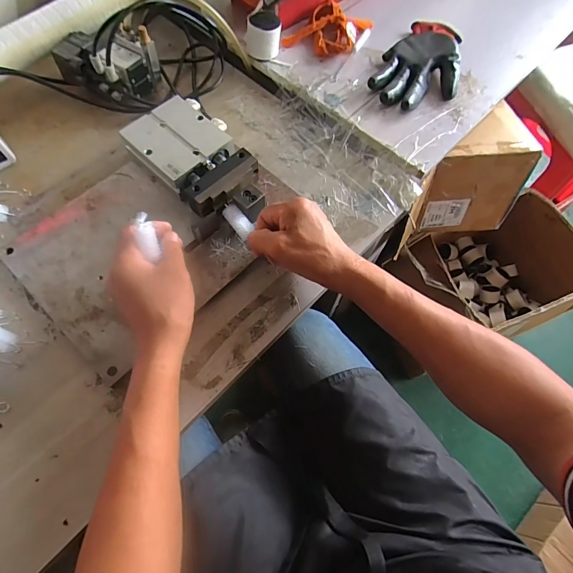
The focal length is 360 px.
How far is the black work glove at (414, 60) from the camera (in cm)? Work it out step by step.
Edge pixels: (368, 79), (459, 79)
True span ≈ 13.8 cm
Span in pixels = 459 - 368 = 91 px
Depth = focal length * true span / span in pixels = 360 * 13.8 / 91 = 54.6 cm
